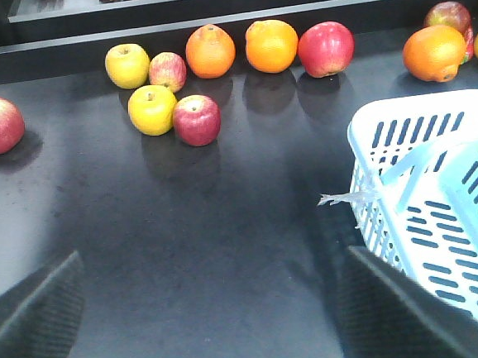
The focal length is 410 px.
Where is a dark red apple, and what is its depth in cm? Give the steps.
Location: (195, 112)
Edge pixels: (196, 95), (196, 145)
Apparent size = 145 − 95 = 50 px
Real size ≈ 7.7 cm
Depth = focal length × real size ÷ apparent size = 410 × 7.7 ÷ 50 = 63.1 cm
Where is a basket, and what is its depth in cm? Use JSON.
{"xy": [423, 213], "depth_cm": 54.1}
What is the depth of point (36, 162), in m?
0.660
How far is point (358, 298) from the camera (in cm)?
10.6
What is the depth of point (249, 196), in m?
0.585
